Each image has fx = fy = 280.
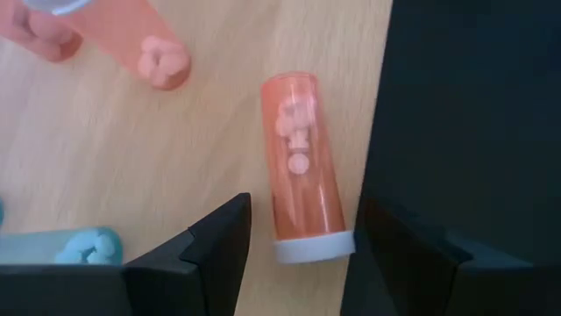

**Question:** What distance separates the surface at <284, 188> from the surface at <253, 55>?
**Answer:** About 0.06 m.

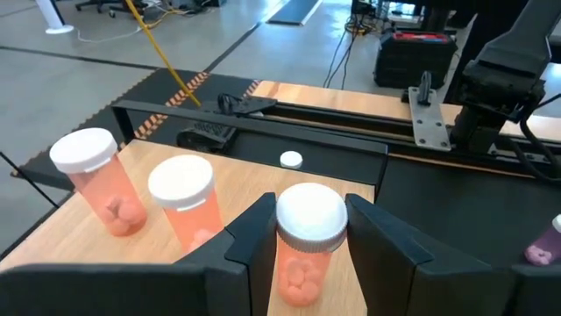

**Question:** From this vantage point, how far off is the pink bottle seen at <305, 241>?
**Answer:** About 0.10 m.

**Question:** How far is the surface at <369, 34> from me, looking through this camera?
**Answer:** About 3.22 m.

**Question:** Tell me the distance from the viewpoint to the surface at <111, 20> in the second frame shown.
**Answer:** About 3.63 m.

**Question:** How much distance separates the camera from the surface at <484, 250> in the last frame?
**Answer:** About 0.32 m.

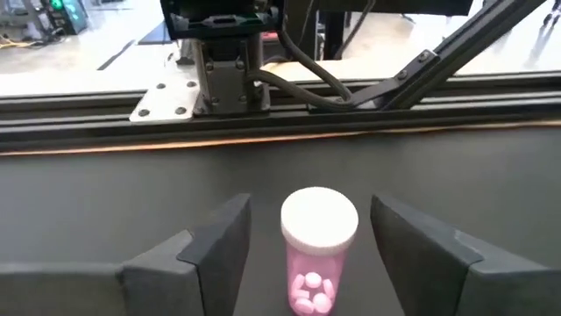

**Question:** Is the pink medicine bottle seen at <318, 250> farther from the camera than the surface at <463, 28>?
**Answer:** No.

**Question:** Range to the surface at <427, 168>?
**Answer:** About 0.22 m.

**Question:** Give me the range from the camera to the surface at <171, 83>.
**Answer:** About 0.28 m.

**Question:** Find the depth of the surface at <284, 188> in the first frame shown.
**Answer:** About 0.11 m.

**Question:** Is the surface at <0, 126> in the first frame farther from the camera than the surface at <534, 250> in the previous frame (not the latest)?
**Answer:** No.

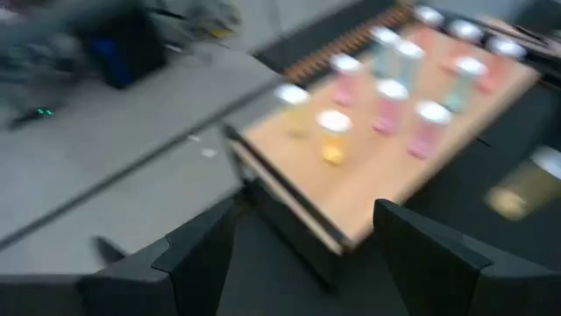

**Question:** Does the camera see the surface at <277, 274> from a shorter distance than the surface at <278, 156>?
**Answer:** No.

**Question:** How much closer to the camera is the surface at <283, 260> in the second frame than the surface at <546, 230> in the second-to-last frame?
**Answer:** 0.06 m.

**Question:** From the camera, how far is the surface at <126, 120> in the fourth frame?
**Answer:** About 2.02 m.

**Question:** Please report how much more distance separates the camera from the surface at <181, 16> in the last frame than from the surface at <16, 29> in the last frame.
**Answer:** About 0.63 m.

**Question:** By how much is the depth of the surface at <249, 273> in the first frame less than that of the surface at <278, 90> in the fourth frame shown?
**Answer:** 1.90 m.

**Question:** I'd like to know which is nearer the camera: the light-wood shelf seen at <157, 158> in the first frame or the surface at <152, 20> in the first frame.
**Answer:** The surface at <152, 20> in the first frame.

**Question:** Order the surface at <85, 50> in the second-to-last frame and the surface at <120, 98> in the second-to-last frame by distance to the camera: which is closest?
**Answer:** The surface at <120, 98> in the second-to-last frame.

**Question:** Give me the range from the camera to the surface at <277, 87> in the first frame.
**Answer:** About 0.11 m.

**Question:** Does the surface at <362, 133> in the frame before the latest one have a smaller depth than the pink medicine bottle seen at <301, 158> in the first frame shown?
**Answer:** No.

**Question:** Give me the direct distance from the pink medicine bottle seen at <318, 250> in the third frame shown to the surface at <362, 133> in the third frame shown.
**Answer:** About 0.18 m.

